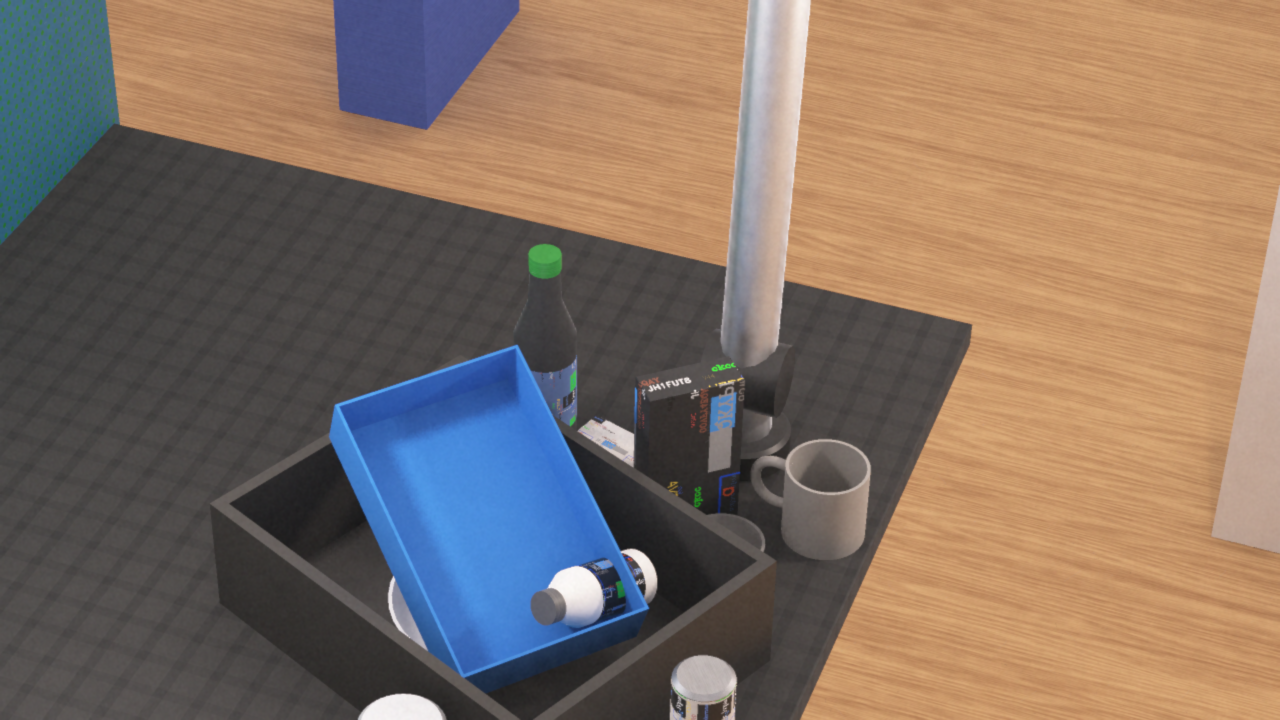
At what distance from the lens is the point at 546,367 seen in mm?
2632

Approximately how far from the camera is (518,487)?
8.184 ft

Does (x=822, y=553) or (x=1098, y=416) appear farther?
(x=1098, y=416)

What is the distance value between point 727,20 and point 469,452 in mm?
2707

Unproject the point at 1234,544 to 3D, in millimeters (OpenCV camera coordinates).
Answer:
(848, 263, 4022)

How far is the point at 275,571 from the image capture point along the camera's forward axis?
2.444 meters

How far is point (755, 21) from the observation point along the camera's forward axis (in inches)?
96.54

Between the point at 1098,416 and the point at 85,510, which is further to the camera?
the point at 1098,416

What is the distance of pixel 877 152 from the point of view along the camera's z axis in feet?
15.679

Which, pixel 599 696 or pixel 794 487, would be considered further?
pixel 794 487

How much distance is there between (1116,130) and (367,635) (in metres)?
2.754

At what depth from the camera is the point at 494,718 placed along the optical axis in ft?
7.492

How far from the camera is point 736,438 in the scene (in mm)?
2596

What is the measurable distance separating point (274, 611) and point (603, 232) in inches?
85.15

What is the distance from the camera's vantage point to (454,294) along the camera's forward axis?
9.573 ft

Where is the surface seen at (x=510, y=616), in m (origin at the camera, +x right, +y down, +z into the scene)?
(-0.112, 0.221, 2.433)

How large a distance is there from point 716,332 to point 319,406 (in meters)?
0.409
